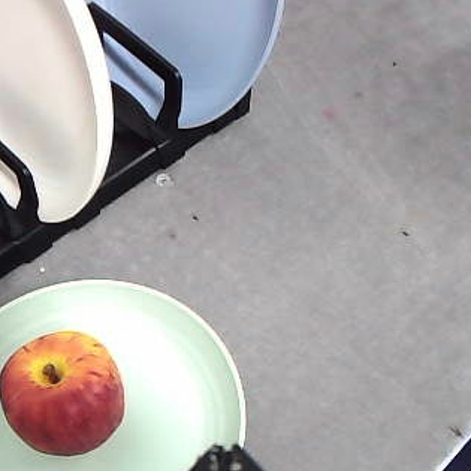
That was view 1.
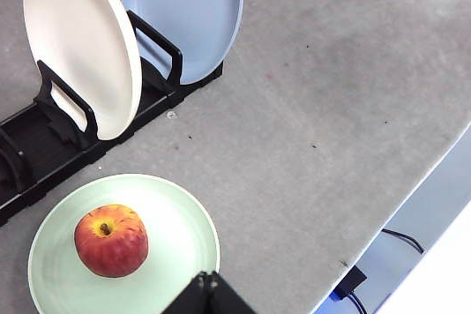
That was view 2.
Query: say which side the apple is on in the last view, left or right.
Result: left
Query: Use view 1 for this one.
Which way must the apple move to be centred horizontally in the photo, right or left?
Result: right
